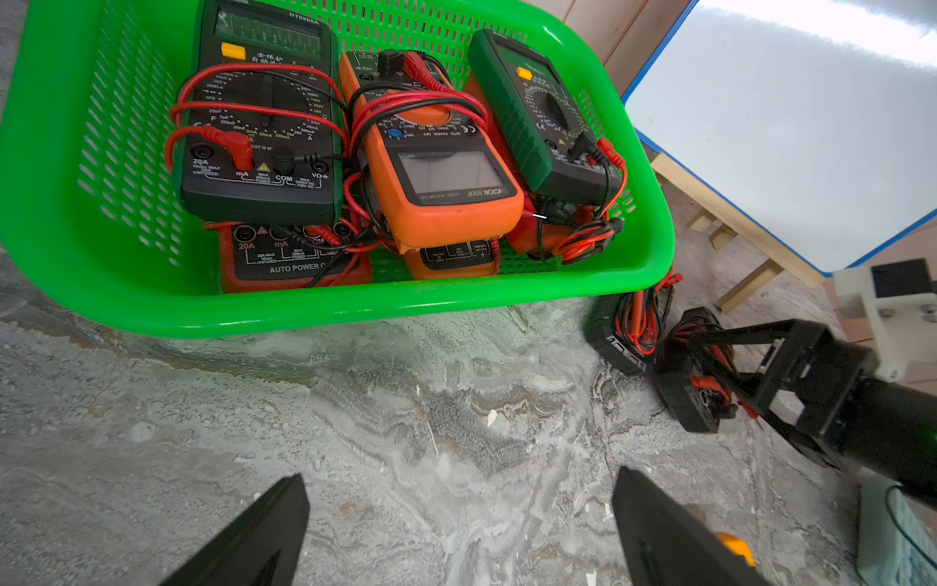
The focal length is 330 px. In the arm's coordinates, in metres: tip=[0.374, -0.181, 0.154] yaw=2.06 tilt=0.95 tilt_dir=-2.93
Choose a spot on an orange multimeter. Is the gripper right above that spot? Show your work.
Orange multimeter: pixel (446, 173)
Going straight down, the gripper lands at: (383, 472)
Error right in the image ≈ 0.004 m
Error up in the image ≈ 0.146 m
Image right, in the arm's axes = (cos(yaw), sin(yaw)) = (cos(2.06), sin(2.06)) = (-0.470, 0.883)
Image up, in the arm's axes = (-sin(yaw), cos(yaw)) = (-0.883, -0.470)
Move = error right × image right + error up × image up = 0.004 × (-0.470, 0.883) + 0.146 × (-0.883, -0.470) = (-0.131, -0.065) m
Goal = tip + move = (0.374, -0.181) + (-0.131, -0.065) = (0.243, -0.246) m
Distance to move = √((-0.131)² + (-0.065)²) = 0.146 m
Lined up (within 0.02 m)? 0.146 ≥ 0.02, so no
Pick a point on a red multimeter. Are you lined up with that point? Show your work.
Red multimeter: pixel (288, 263)
Going straight down, the gripper lands at: (383, 472)
Error right in the image ≈ -0.075 m
Error up in the image ≈ 0.109 m
Image right, in the arm's axes = (cos(yaw), sin(yaw)) = (cos(2.06), sin(2.06)) = (-0.470, 0.883)
Image up, in the arm's axes = (-sin(yaw), cos(yaw)) = (-0.883, -0.470)
Move = error right × image right + error up × image up = -0.075 × (-0.470, 0.883) + 0.109 × (-0.883, -0.470) = (-0.061, -0.117) m
Goal = tip + move = (0.374, -0.181) + (-0.061, -0.117) = (0.313, -0.298) m
Distance to move = √((-0.061)² + (-0.117)²) = 0.132 m
Lined up (within 0.02 m)? 0.132 ≥ 0.02, so no
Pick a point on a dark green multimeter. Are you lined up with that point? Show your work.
Dark green multimeter: pixel (257, 121)
Going straight down, the gripper lands at: (383, 472)
Error right in the image ≈ -0.100 m
Error up in the image ≈ 0.169 m
Image right, in the arm's axes = (cos(yaw), sin(yaw)) = (cos(2.06), sin(2.06)) = (-0.470, 0.883)
Image up, in the arm's axes = (-sin(yaw), cos(yaw)) = (-0.883, -0.470)
Move = error right × image right + error up × image up = -0.100 × (-0.470, 0.883) + 0.169 × (-0.883, -0.470) = (-0.102, -0.168) m
Goal = tip + move = (0.374, -0.181) + (-0.102, -0.168) = (0.272, -0.349) m
Distance to move = √((-0.102)² + (-0.168)²) = 0.197 m
Lined up (within 0.02 m)? 0.197 ≥ 0.02, so no
